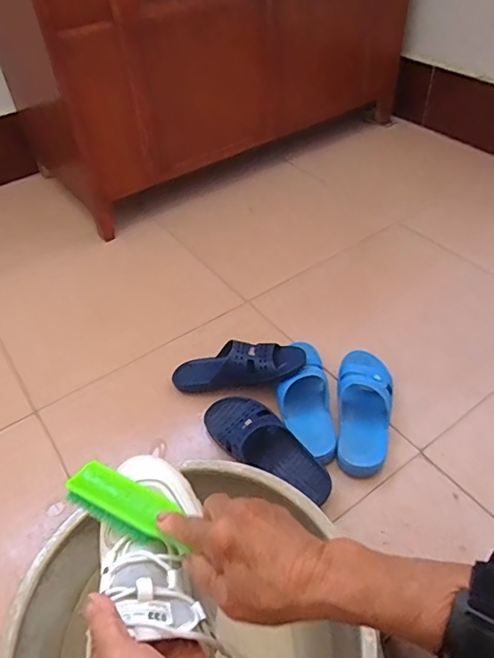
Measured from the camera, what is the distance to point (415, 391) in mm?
929

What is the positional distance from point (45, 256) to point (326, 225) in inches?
28.45

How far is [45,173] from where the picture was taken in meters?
1.531

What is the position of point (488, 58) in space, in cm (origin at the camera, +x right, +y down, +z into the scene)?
(63.4, -71.1, 132.9)

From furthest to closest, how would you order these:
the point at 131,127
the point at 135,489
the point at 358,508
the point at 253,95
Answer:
the point at 253,95 → the point at 131,127 → the point at 358,508 → the point at 135,489

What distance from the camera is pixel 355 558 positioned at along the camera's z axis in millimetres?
317

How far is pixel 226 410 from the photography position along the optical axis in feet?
2.898

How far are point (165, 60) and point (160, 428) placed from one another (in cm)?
85.8

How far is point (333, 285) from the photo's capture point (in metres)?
1.131

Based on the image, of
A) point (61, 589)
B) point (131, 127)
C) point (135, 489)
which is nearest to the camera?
point (135, 489)

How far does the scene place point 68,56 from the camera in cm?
102.6

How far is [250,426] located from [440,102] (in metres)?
1.223

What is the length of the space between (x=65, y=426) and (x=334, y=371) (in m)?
0.516

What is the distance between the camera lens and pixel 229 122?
137.7 cm

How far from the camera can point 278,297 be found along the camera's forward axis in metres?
1.123

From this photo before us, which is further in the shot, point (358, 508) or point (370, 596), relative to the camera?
point (358, 508)

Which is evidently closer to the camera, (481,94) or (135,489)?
(135,489)

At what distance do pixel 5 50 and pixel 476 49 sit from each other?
4.054ft

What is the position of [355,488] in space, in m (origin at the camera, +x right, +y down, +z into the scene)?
(0.173, 0.254, 0.808)

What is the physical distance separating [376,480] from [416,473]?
6.7 cm

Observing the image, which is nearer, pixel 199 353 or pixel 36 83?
pixel 199 353

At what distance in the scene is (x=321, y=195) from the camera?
1361mm

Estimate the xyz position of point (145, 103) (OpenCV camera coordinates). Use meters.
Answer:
(-0.234, -0.522, 1.172)
